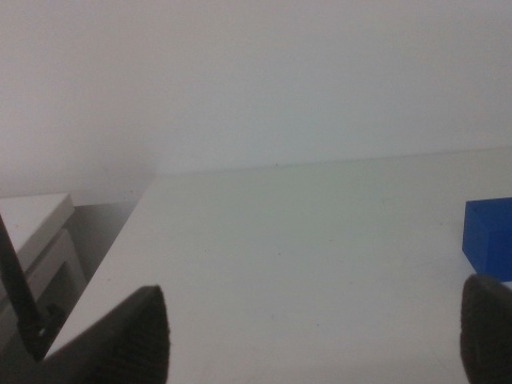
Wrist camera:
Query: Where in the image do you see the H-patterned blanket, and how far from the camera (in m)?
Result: H-patterned blanket not visible
Query: Point to the blue cube.
Result: (506,237)
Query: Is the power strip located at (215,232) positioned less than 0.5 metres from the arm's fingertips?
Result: Not visible
